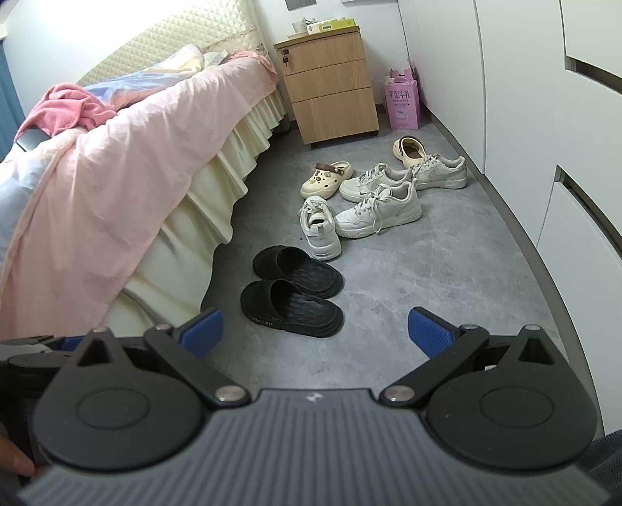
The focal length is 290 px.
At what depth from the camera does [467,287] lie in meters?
0.638

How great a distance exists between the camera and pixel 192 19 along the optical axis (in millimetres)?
1242

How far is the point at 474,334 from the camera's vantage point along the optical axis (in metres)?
0.081

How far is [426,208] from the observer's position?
0.888 m

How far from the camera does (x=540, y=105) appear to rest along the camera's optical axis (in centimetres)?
39.3

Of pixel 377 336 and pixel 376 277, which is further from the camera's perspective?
pixel 376 277

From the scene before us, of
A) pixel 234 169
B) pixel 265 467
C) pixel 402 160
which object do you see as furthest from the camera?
pixel 402 160

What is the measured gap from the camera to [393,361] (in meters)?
0.556

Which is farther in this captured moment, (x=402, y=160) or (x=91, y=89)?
(x=402, y=160)

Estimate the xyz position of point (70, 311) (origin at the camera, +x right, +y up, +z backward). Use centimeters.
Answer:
(-36.4, -10.0, -30.6)

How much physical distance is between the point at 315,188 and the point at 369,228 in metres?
0.302

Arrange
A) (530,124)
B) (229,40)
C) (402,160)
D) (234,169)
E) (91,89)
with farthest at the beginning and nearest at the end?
(229,40)
(402,160)
(234,169)
(91,89)
(530,124)

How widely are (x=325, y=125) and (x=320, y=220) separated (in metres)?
0.730

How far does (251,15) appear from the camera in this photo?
1.280m

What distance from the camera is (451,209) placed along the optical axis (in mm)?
858

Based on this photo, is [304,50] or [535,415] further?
[304,50]

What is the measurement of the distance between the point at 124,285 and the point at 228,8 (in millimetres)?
1660

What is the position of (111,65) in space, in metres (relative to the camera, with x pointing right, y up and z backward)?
(-1.441, 1.256, -1.360)

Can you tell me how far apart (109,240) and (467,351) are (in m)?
0.527

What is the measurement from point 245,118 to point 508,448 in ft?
3.802

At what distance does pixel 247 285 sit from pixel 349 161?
0.765 m

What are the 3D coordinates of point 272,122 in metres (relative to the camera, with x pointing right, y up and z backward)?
(-0.212, 0.597, -1.323)

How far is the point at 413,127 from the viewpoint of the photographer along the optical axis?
54.86 inches
